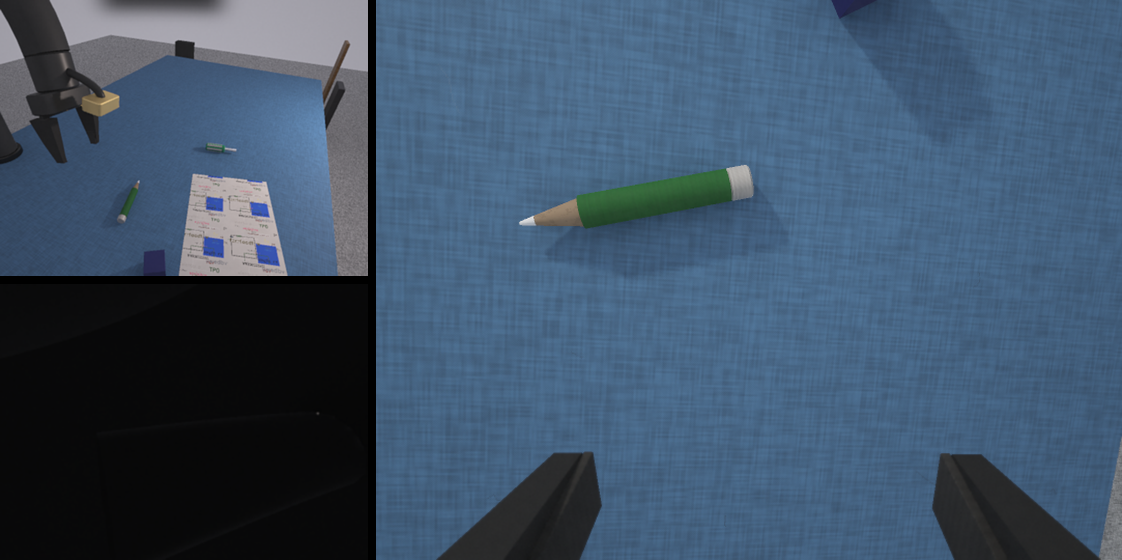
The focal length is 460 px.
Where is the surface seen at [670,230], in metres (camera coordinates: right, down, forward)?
(-0.046, -0.029, 0.268)

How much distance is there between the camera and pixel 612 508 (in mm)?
284

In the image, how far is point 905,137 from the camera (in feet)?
0.926

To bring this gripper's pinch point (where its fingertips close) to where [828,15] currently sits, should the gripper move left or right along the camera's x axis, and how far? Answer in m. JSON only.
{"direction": "right", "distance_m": 0.042}

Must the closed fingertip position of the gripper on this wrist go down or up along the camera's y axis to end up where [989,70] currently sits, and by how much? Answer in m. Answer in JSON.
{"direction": "up", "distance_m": 0.177}

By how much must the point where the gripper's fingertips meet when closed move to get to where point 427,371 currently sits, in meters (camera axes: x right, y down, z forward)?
(-0.184, 0.003, 0.148)

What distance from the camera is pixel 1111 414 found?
33.3cm

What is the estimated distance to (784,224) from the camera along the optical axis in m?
0.278

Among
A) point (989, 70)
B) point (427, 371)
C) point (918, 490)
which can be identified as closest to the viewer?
point (427, 371)

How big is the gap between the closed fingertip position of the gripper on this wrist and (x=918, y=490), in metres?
0.255

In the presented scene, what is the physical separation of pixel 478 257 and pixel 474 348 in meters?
0.052

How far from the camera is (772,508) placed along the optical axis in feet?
0.986

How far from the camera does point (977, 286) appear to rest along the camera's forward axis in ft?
0.993

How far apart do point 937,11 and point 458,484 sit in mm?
398

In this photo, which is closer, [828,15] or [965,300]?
[828,15]

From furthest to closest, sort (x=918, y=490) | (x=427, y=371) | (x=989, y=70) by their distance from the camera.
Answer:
(x=918, y=490)
(x=989, y=70)
(x=427, y=371)

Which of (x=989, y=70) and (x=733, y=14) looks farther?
(x=989, y=70)

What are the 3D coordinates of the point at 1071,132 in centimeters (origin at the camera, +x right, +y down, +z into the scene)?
(21.0, -9.6, 29.9)

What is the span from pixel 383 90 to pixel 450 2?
0.188ft

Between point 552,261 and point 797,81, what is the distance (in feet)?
0.576

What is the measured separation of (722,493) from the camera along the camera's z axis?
0.294m

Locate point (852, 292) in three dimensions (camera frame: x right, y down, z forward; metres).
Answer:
(0.066, 0.008, 0.290)

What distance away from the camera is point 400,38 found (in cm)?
23.5

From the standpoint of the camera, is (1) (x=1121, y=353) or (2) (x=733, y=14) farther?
(1) (x=1121, y=353)

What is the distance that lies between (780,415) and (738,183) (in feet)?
0.485

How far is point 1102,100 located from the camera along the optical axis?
29.9 centimetres
